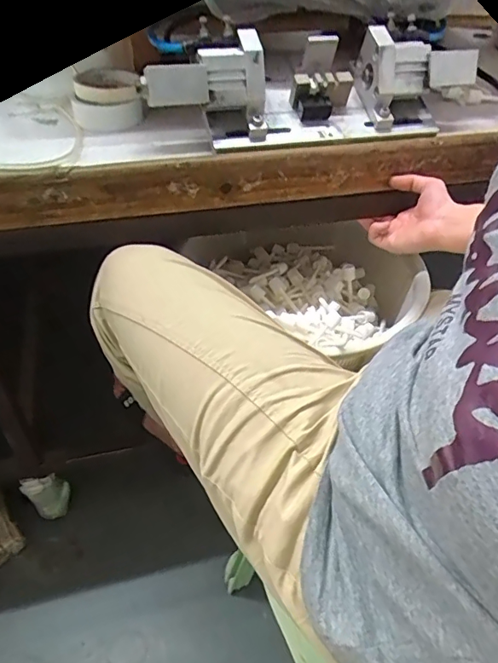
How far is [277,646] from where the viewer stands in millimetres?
853

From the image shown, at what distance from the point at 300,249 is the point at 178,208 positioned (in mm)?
322

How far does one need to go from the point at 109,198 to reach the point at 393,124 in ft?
1.144

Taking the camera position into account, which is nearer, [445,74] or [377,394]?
[377,394]

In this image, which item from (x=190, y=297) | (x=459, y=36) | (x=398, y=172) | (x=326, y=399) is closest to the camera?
(x=326, y=399)

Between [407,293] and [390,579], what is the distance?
504mm

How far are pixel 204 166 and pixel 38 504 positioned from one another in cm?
76.2

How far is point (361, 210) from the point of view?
63.4cm

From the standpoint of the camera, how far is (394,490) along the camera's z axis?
285 millimetres

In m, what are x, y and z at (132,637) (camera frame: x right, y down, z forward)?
(-0.204, 0.536, 0.853)

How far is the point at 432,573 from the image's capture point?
24.1 centimetres

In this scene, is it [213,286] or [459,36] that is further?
[459,36]

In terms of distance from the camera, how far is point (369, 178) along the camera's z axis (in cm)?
60.2

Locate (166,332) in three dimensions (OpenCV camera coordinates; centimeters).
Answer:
(-7.5, 0.1, 44.6)

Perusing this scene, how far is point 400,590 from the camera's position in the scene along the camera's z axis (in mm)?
275

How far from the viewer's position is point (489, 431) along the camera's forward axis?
0.174 meters

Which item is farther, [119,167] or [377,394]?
[119,167]

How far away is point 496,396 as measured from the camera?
0.179 m

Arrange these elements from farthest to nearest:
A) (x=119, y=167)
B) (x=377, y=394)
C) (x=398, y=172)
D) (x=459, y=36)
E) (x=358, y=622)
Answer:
(x=459, y=36) → (x=398, y=172) → (x=119, y=167) → (x=377, y=394) → (x=358, y=622)

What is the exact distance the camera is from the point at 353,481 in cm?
30.5

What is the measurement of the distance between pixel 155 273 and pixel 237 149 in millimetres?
184

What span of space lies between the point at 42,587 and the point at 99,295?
2.284 ft

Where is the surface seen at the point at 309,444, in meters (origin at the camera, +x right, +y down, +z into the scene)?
(0.045, 0.084, 0.362)
